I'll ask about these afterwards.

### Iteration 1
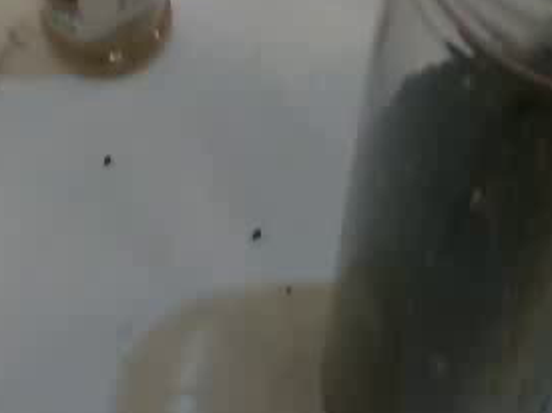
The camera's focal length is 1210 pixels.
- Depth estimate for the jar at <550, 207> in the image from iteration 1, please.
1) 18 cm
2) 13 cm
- 1) 18 cm

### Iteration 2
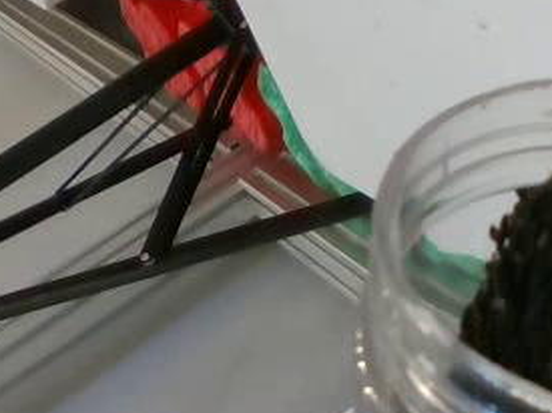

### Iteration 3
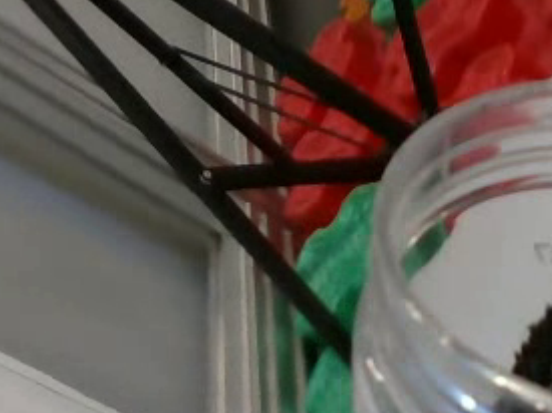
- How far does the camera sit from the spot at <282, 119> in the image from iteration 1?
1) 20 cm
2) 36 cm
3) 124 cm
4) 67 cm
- 2) 36 cm
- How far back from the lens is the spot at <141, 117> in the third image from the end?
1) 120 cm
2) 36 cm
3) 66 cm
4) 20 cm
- 2) 36 cm
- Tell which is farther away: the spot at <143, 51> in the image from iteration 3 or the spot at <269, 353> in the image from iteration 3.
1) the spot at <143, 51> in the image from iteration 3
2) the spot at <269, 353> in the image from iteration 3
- 1) the spot at <143, 51> in the image from iteration 3
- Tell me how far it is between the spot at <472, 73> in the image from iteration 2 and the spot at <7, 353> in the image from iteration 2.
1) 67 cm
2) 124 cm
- 1) 67 cm
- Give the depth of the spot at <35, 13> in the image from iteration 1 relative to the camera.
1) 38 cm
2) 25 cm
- 1) 38 cm
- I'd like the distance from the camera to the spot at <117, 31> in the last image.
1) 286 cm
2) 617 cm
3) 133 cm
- 3) 133 cm
